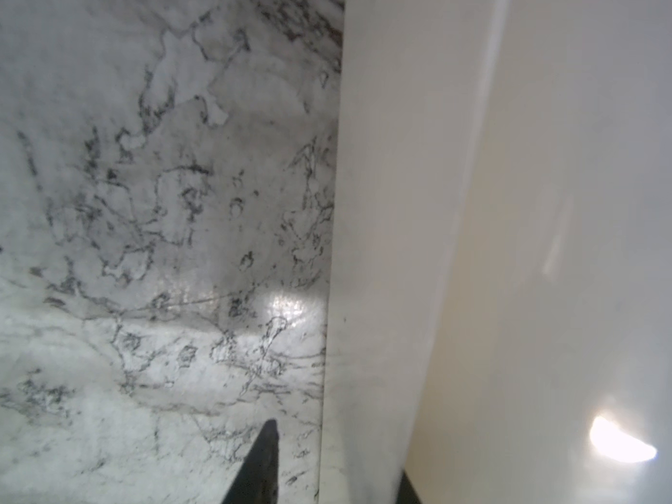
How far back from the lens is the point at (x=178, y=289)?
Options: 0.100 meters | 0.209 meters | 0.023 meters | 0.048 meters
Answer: 0.100 meters
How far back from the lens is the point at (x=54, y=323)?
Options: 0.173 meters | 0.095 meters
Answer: 0.095 meters
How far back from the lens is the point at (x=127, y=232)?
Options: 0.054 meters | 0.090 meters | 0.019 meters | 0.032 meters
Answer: 0.090 meters
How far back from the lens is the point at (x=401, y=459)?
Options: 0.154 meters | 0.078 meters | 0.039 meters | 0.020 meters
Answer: 0.154 meters
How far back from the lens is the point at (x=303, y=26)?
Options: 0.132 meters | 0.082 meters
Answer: 0.082 meters
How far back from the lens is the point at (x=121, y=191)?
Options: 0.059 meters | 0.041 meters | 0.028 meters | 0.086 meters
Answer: 0.086 meters
